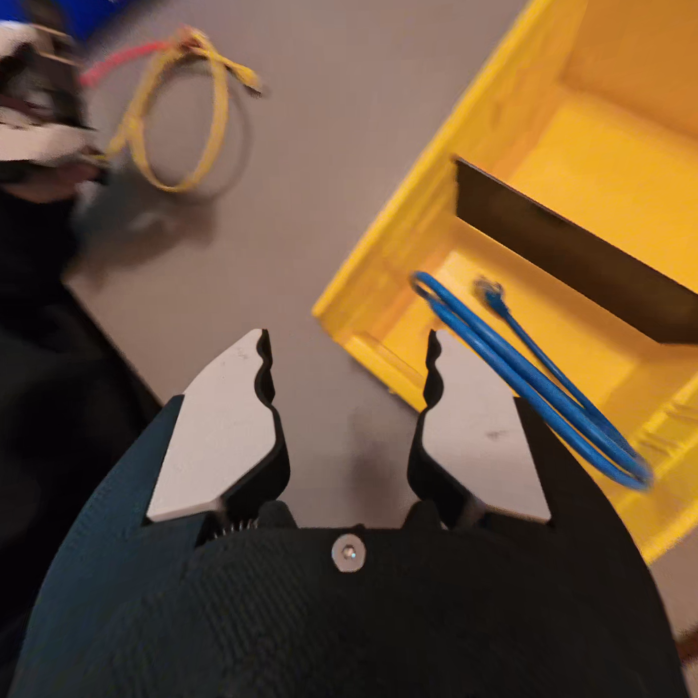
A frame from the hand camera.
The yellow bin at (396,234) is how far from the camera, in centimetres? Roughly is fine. Roughly 20 cm from the viewpoint.
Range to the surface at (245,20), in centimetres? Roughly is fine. The camera is 33 cm from the surface at (245,20).
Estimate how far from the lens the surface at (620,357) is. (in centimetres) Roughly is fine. The surface at (620,357) sits about 22 cm away.
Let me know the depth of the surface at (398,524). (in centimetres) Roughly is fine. Depth: 27 cm.
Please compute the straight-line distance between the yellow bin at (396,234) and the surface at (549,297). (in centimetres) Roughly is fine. My estimate is 14 cm.
